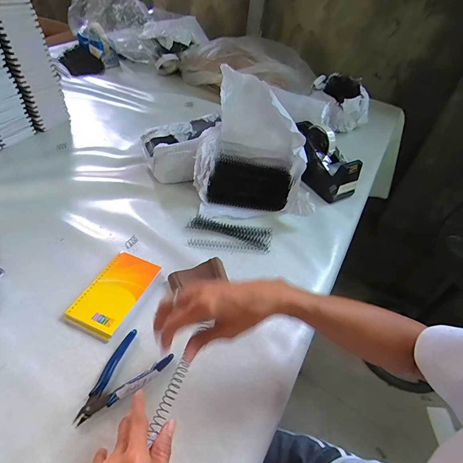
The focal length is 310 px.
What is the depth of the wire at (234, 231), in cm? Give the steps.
Opposite edges: (186, 226), (270, 243)
Actual size across the view ≈ 16.2 cm
Size in the image = √((270 - 186)² + (243 - 226)²) = 86 px
Depth = focal length · actual size / size in the image = 310 · 16.2 / 86 = 58.4 cm
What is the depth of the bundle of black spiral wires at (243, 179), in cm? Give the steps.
Opposite edges: (209, 177), (289, 190)
Actual size across the view ≈ 17.2 cm
Size in the image = √((289 - 209)² + (190 - 177)²) = 81 px
Depth = focal length · actual size / size in the image = 310 · 17.2 / 81 = 65.8 cm
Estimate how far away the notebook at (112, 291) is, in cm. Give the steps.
Opposite edges: (139, 257), (84, 329)
Actual size across the view ≈ 13.7 cm
Size in the image = √((139 - 84)² + (329 - 257)²) = 91 px
Depth = focal length · actual size / size in the image = 310 · 13.7 / 91 = 46.7 cm
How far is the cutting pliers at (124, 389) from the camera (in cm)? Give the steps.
Opposite edges: (134, 338), (74, 418)
Actual size across the view ≈ 12.5 cm
Size in the image = √((134 - 74)² + (418 - 338)²) = 100 px
Depth = focal length · actual size / size in the image = 310 · 12.5 / 100 = 38.8 cm
